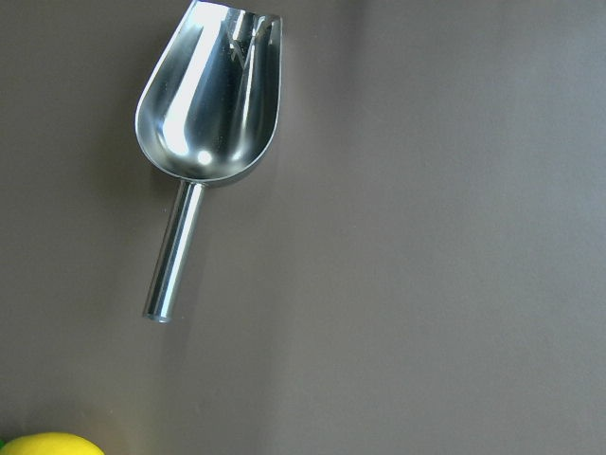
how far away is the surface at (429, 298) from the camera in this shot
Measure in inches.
About 12.6 in

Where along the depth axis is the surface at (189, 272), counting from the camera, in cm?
About 32.9 cm

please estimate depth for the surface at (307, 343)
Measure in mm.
About 323 mm

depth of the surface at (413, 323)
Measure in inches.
About 12.6 in

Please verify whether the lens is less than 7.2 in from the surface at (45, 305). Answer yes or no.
No

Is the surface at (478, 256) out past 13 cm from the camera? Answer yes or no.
Yes

